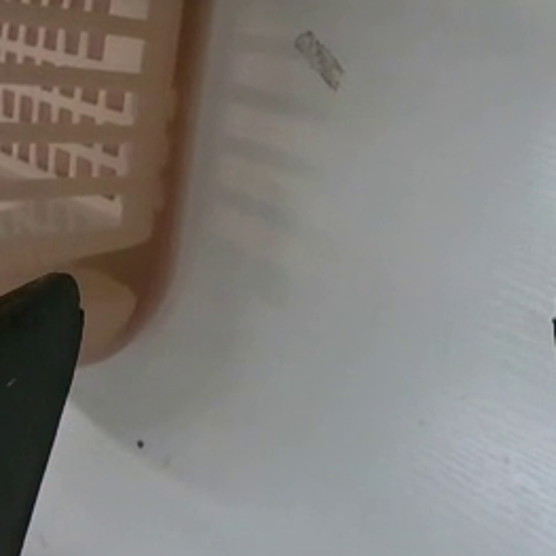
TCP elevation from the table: 12.6 cm.
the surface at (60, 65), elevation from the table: 7.3 cm.
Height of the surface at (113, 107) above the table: 4.6 cm.
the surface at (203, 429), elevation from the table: 0.0 cm.
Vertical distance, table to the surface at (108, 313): 3.0 cm.
